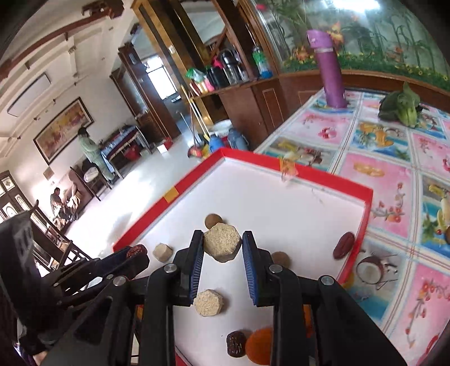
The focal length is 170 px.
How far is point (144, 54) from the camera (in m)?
3.468
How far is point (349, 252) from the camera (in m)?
0.129
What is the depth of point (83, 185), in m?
3.089
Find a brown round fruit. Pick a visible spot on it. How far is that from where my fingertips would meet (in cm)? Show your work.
Where the fingertips would meet: at (224, 238), depth ≈ 12.9 cm
Brown round fruit: at (211, 219), depth ≈ 20.4 cm
Forward = object depth − fingertip depth = 20.4 − 12.9 = 7.5 cm
Right of the fingertips ≈ -1.5 cm
Down from the fingertips ≈ -0.2 cm
Straight-line distance = √(forward² + right² + down²) = √(7.5² + (-1.5)² + (-0.2)²) = 7.7 cm
